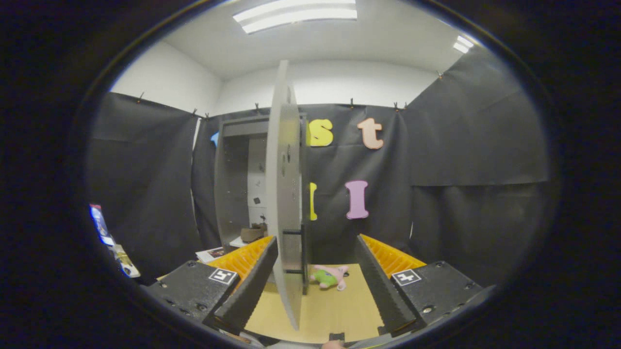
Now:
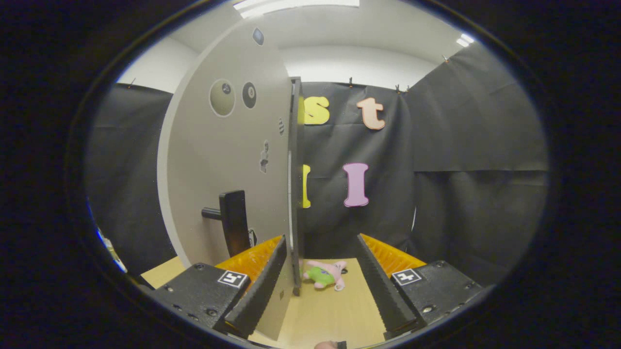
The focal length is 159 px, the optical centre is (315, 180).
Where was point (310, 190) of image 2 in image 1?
[316, 205]
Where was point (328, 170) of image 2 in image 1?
[332, 187]
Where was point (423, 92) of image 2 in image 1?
[419, 110]
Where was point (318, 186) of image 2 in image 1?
[324, 201]
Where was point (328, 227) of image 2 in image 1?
[333, 236]
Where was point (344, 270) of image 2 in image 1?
[346, 274]
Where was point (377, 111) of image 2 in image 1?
[376, 131]
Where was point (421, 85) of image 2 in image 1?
[417, 102]
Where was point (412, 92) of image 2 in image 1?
[409, 110]
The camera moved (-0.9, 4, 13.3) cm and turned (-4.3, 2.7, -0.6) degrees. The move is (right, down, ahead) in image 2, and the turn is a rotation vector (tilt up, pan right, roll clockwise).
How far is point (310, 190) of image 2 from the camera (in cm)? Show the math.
Same point in image 1: (316, 205)
Lens distortion: small
Without the rotation = (316, 205) rotated by (4.3, -2.7, 0.6) degrees = (308, 193)
Parallax in y = 193 - 190 = 3 px, too small to triangulate
Depth by eye ~ 95.8 cm
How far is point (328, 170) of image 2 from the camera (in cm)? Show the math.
Same point in image 1: (332, 187)
Lens distortion: small
Without the rotation = (332, 187) rotated by (4.3, -2.7, 0.6) degrees = (324, 175)
Parallax in y = 175 - 170 = 5 px, too small to triangulate
Depth by eye ~ 95.1 cm
